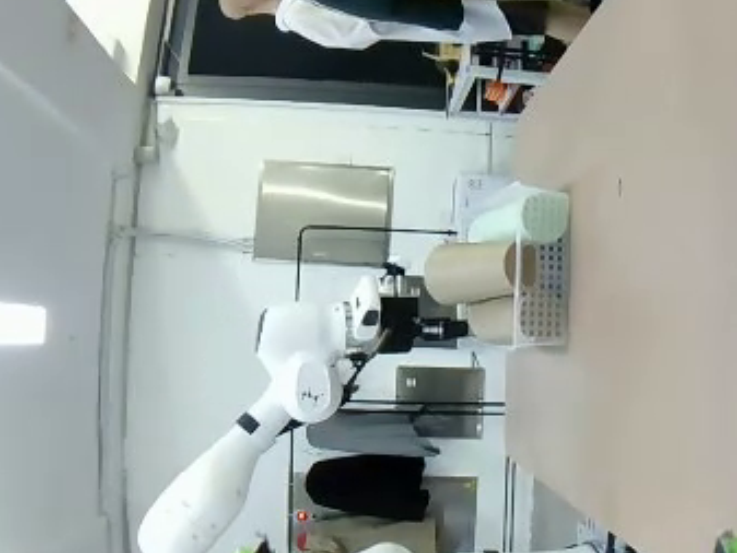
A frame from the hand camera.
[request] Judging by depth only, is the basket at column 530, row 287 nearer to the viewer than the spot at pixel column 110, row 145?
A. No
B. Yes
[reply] B.
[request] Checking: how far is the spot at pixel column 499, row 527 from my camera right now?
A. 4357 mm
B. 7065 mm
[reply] A.
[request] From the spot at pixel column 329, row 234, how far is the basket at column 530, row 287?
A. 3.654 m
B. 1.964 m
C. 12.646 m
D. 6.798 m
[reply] A.
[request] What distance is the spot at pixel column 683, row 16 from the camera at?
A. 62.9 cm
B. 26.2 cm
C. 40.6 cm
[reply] A.
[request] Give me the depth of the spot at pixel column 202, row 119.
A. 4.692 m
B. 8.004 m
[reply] A.
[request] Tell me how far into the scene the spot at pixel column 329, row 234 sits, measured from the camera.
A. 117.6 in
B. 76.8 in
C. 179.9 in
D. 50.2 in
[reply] C.
